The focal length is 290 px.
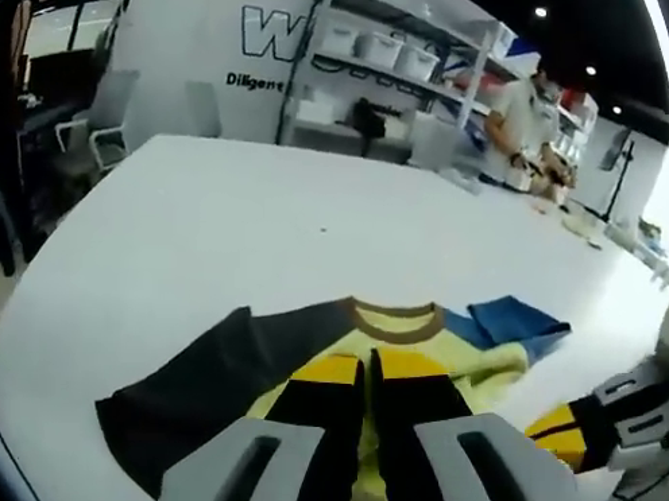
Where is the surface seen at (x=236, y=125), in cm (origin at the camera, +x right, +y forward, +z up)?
(-90.3, 228.1, 108.0)

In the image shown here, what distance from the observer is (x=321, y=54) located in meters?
1.644

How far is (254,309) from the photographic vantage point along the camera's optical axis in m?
0.315

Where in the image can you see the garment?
(376,344)

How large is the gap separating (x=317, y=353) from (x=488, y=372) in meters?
0.190

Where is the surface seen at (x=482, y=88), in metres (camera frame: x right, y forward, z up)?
(1.563, 2.419, 1.741)

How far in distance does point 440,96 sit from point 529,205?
197.3cm

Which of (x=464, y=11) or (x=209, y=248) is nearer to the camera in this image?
(x=209, y=248)

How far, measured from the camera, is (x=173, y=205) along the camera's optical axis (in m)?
0.458

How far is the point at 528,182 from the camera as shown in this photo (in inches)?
50.78

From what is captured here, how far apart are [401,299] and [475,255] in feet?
0.912

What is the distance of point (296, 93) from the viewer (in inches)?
70.82

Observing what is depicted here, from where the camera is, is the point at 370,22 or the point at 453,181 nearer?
the point at 453,181

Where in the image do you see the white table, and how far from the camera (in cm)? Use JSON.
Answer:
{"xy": [201, 209], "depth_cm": 47.1}

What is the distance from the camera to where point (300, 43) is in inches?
80.36

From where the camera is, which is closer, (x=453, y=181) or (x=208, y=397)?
(x=208, y=397)

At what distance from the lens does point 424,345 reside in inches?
12.27

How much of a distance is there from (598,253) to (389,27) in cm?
263.9

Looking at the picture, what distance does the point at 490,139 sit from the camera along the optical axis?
139.0cm
